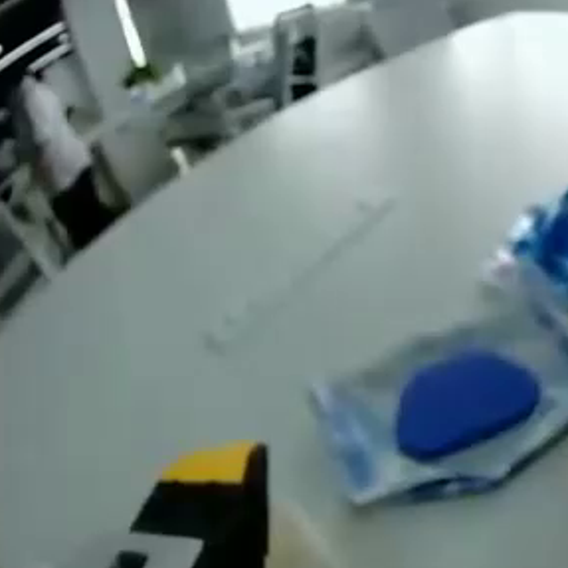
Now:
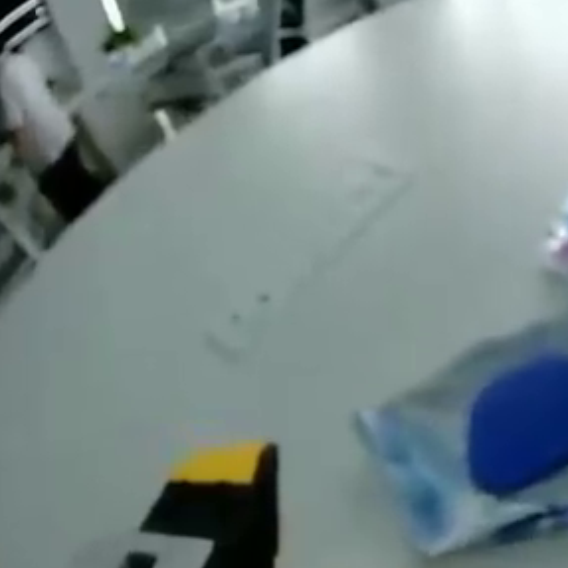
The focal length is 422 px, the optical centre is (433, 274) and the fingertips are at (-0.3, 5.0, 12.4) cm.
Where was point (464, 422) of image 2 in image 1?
[396, 400]
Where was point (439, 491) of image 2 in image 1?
[368, 453]
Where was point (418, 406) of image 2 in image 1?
[360, 386]
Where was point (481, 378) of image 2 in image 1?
[415, 366]
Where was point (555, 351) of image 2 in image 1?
[479, 347]
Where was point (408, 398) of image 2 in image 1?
[353, 379]
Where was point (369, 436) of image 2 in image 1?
[320, 409]
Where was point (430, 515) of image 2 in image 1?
[359, 472]
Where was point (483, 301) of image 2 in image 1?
[429, 309]
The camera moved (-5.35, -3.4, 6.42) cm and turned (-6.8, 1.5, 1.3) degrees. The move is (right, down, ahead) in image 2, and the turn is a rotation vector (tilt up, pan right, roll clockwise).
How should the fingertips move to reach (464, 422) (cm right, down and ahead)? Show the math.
Same point in image 1: (396, 400)
Lens distortion: small
With the camera's turn undone = (396, 400) rotated by (6.8, -1.5, -1.3) degrees = (388, 348)
Disparity in x = 388 - 464 = -76 px
Pixels from centre = 388 - 433 = -45 px
Depth = (focal length * move right - pixels from centre * move ahead) / disparity = (422 * (-5.35) - (-45) * 6.42) / (-76) = (-2257.7 - (-288.9)) / (-76) = -1968.8 / (-76) = 25.9 cm
Right of the camera ≈ 2.0 cm
Down from the camera ≈ 9.5 cm
From the fingertips = (right, down, depth) - fingertips = (2.0, 9.5, 25.9) - (-0.3, 5.0, 12.4) = (2.3, 4.5, 13.5) cm
Is that point where the fingertips would close? no
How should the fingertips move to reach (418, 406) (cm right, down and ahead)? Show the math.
Same point in image 1: (360, 386)
Lens distortion: small
With the camera's turn undone = (360, 386) rotated by (6.8, -1.5, -1.3) degrees = (352, 336)
Disparity in y = 336 - 406 = -70 px
Pixels from centre = 336 - 274 = 62 px
Depth = (focal length * move down - pixels from centre * move ahead) / disparity = (422 * (-3.4) - 62 * 6.42) / (-70) = (-1434.8 - 398.04) / (-70) = -1832.84 / (-70) = 26.2 cm
Right of the camera ≈ -1.0 cm
Down from the camera ≈ 8.5 cm
From the fingertips = (right, down, depth) - fingertips = (-1.0, 8.5, 26.2) - (-0.3, 5.0, 12.4) = (-0.7, 3.5, 13.8) cm
Is that point where the fingertips would close? no
